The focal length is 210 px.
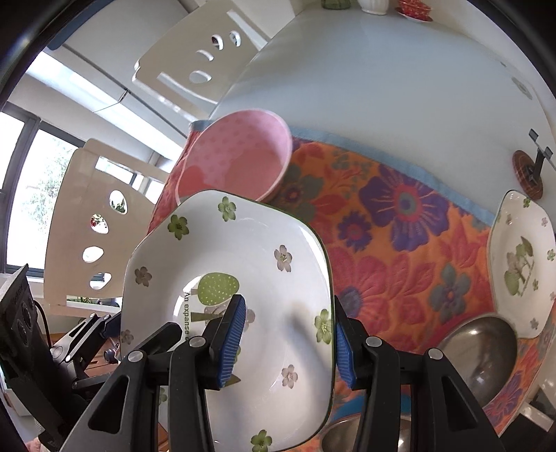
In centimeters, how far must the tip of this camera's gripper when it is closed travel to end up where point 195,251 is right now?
9.0

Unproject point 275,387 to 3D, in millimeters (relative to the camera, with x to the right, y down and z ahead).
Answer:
(-3, 94, 120)

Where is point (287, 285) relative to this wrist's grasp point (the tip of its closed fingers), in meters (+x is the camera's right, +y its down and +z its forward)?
(0.004, -0.011, 0.001)

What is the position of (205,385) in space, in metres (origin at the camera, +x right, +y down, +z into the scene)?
(-0.026, 0.050, 0.061)

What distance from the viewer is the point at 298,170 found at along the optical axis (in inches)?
9.38

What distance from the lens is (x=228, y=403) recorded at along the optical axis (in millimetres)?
125

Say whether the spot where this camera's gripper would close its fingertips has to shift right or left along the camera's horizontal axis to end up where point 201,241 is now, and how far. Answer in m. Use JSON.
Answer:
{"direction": "left", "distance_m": 0.065}

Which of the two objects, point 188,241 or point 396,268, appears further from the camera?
point 396,268

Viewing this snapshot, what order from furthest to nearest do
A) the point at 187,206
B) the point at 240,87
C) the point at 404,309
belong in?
the point at 240,87 > the point at 404,309 > the point at 187,206

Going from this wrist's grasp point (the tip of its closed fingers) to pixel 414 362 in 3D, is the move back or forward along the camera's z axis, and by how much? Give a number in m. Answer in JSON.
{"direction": "back", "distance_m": 0.066}

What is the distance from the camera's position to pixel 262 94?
0.908ft

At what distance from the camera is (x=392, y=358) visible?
0.203 ft

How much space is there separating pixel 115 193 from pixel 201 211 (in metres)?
0.33

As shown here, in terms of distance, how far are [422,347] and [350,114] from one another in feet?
0.97

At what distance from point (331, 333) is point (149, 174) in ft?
1.46

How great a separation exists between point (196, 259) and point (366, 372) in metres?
0.15

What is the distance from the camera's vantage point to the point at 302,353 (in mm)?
113

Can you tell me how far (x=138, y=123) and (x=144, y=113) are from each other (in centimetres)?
9.2

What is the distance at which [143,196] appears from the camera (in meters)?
0.38

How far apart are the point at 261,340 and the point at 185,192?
19.1 cm

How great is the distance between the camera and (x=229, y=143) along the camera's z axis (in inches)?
9.89

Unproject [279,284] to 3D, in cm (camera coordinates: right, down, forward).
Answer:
(0.0, 2.6, 13.7)

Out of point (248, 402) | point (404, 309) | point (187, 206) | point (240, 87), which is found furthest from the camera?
point (240, 87)

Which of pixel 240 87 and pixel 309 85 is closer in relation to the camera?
pixel 309 85

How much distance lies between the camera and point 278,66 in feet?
0.91

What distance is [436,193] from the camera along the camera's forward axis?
0.624ft

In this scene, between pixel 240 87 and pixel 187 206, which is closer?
pixel 187 206
